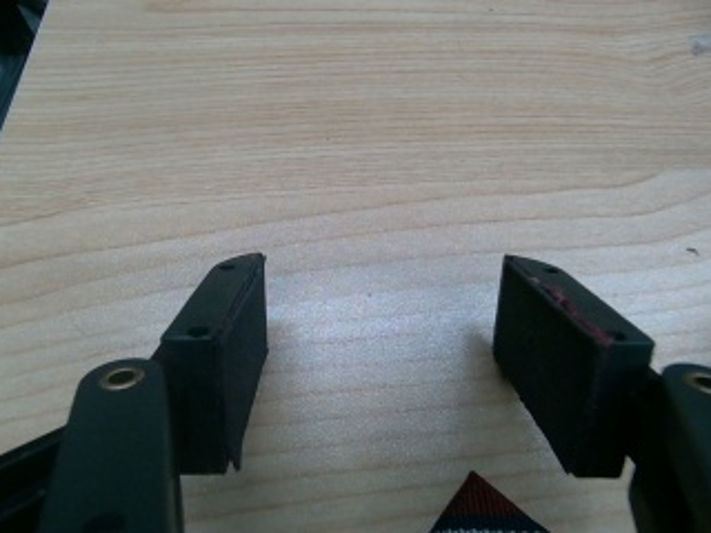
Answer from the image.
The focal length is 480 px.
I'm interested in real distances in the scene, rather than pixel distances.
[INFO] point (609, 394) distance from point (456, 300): 2.0 in.
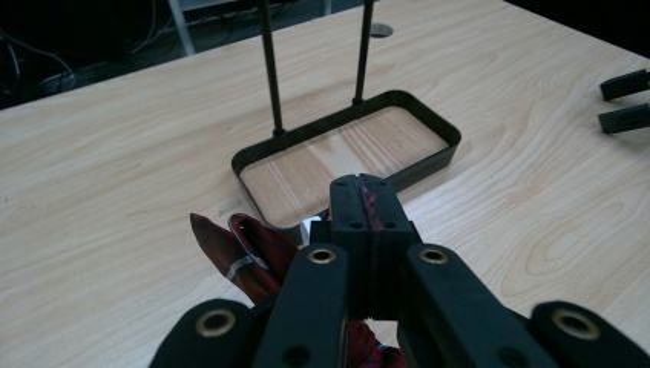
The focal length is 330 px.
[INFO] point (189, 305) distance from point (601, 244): 12.8 in.
